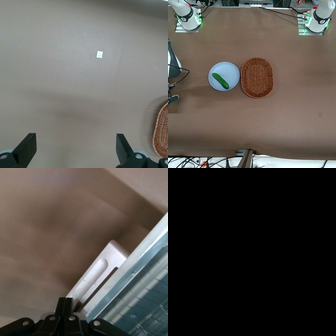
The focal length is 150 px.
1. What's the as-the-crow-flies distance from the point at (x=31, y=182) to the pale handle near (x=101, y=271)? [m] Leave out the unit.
0.135
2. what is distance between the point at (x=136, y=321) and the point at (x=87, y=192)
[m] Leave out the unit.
0.194
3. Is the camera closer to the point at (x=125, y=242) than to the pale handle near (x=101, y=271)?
no
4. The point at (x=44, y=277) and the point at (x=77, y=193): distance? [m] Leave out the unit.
0.146
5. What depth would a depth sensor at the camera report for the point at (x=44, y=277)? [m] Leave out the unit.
0.256
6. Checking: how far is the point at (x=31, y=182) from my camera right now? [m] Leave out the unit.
0.180
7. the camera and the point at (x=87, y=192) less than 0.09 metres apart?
no
